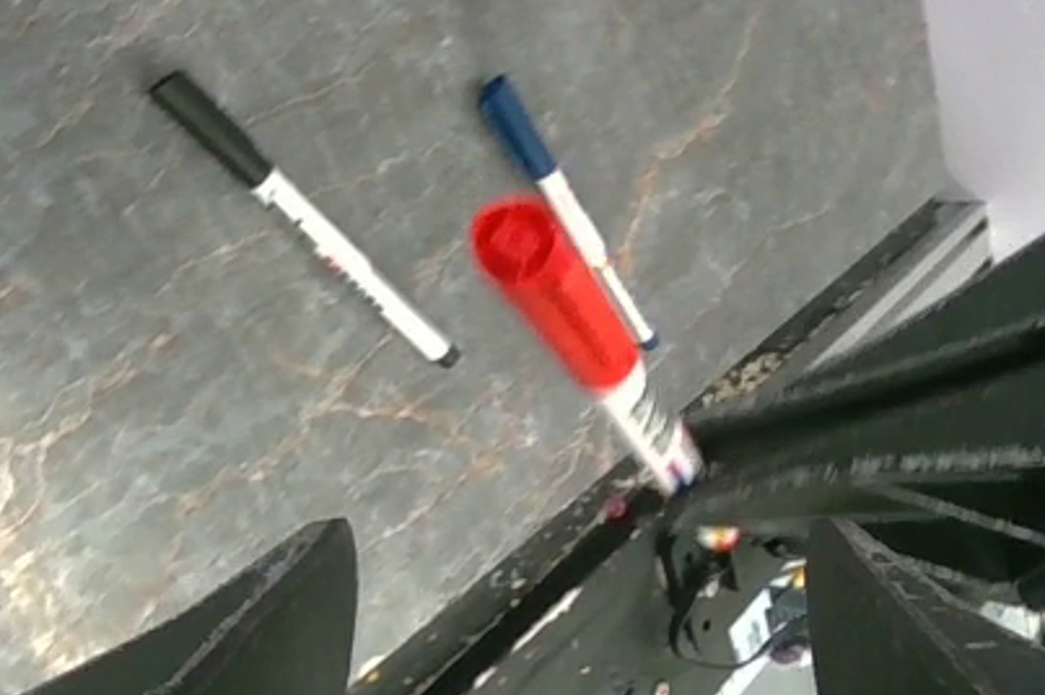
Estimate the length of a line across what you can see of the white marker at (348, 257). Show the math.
True span ≈ 13.7 cm
Endpoints: (161, 79), (454, 358)
Apparent span = √((454 − 161)² + (358 − 79)²) = 405 px
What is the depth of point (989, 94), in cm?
73.5
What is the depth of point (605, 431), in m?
0.492
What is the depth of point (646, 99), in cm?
49.6
